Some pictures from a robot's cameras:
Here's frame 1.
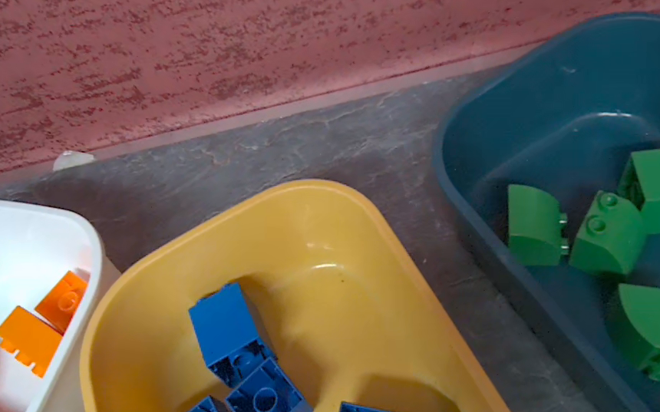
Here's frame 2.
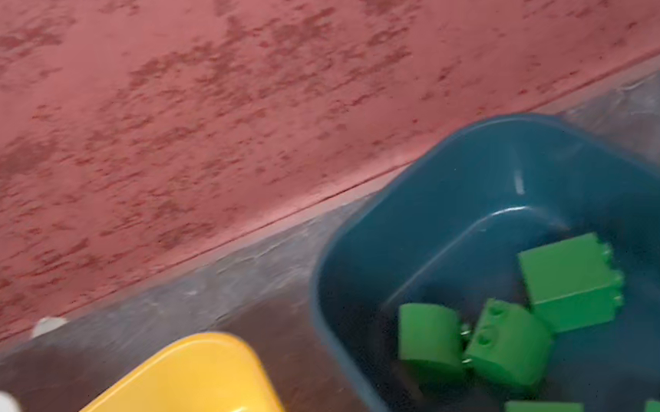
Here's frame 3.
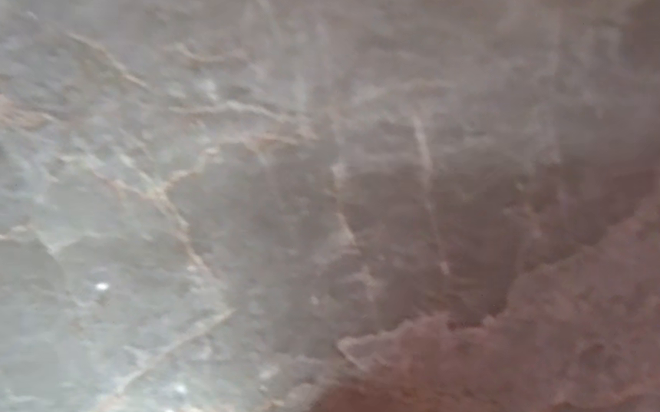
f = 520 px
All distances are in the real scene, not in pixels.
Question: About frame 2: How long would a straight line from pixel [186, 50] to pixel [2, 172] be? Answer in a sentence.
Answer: It's about 16.4 centimetres.

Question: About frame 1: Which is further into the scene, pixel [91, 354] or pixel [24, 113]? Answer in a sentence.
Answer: Pixel [24, 113] is deeper.

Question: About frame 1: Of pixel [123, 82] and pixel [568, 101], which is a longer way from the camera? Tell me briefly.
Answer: Looks like pixel [123, 82].

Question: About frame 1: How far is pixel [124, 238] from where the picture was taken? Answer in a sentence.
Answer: That's 38.1 centimetres.

